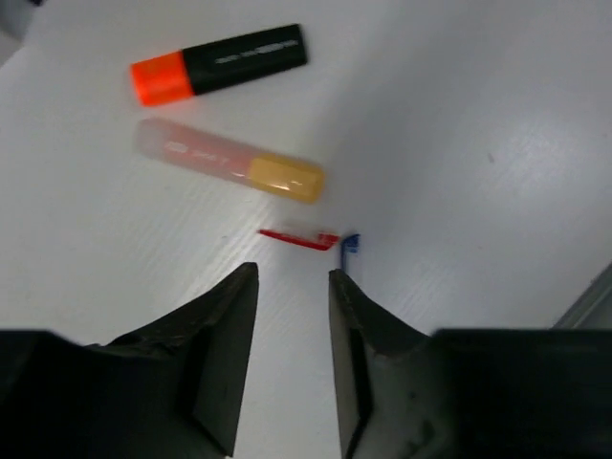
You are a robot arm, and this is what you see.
Prompt: Less than 100mm from the camera: is that where the table at x=477, y=96 is?
A: Yes
B: No
Response: B

Prompt: Report the depth value at the orange highlighter at x=218, y=63.
A: 601mm
B: 999mm
C: 217mm
D: 361mm
Response: C

Prompt: What's the distance to the point at x=58, y=221 from the camera position?
A: 248mm
B: 493mm
Response: A

Prompt: Is the separation between the point at x=398, y=229 and the camera under 140mm?
A: Yes
B: No
Response: B

Prompt: I'm checking: the point at x=204, y=14 further than 100mm from the camera?
A: Yes
B: No
Response: A

Prompt: Report the depth value at the point at x=510, y=120.
A: 1055mm
B: 235mm
C: 498mm
Response: B

